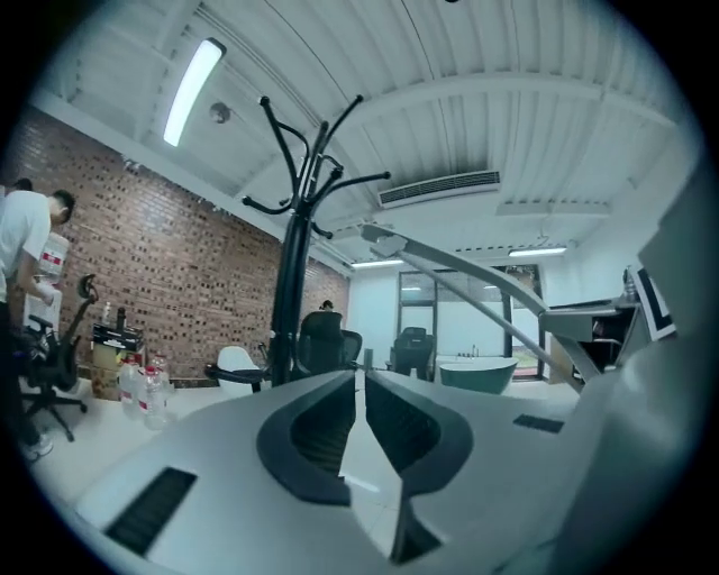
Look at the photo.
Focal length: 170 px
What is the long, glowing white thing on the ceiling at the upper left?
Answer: A ceiling light
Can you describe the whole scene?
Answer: This is a wide, round fisheye view of an office-like room with a brick wall on the left and a white ribbed ceiling. A black coat stand rises behind the gripper's jaws, with office chairs and a tub further back. On the left, a person in a white top leans over near some large water bottles.
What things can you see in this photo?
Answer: There is a black coat stand, office chairs, large water bottles, a bathtub-shaped tub, a brick wall, ceiling lights, an air vent, people and a gripper.
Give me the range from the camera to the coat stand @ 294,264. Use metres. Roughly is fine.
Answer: 0.5
